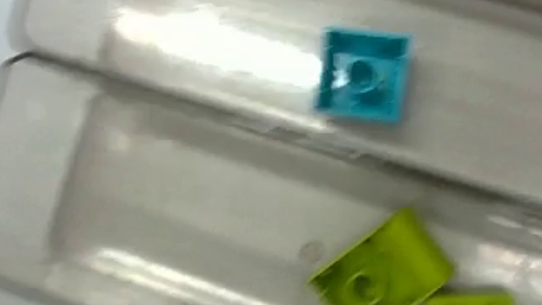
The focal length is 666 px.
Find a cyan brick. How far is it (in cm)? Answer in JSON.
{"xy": [362, 74], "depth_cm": 24.3}
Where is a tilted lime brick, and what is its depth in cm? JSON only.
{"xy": [379, 273], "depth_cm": 24.6}
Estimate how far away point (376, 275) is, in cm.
24.4
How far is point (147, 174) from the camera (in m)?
0.28
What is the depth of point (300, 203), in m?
0.27
